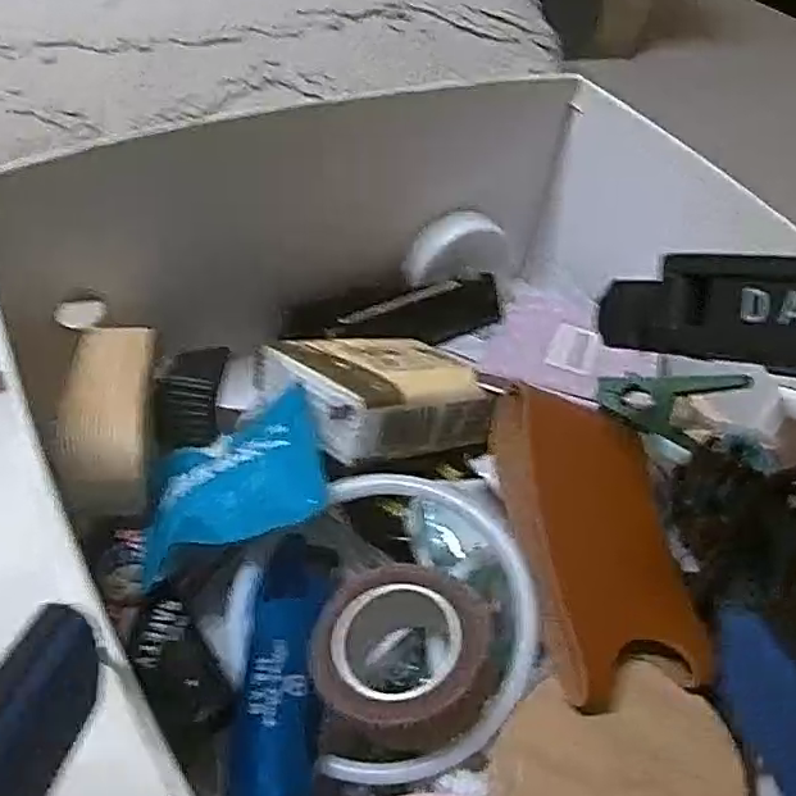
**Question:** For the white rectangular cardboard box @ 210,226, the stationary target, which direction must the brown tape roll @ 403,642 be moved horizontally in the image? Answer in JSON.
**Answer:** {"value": "left"}

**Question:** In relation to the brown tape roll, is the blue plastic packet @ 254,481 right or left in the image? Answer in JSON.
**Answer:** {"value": "left"}

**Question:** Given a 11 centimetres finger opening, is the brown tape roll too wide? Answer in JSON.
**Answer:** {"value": false}

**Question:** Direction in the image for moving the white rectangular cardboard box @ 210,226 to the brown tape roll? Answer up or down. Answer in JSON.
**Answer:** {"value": "down"}

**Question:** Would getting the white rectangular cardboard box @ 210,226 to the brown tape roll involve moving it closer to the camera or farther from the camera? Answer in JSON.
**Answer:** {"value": "closer"}

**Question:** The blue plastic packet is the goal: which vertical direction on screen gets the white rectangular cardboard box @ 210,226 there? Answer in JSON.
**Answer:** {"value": "down"}

